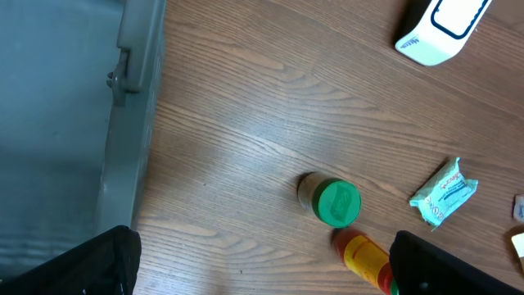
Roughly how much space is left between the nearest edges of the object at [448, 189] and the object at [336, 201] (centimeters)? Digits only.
16.0
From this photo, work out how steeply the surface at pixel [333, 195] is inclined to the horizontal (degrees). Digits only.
1
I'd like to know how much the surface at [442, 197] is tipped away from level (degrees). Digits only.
3
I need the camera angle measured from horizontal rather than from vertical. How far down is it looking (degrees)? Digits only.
78
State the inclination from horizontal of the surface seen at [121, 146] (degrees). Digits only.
7
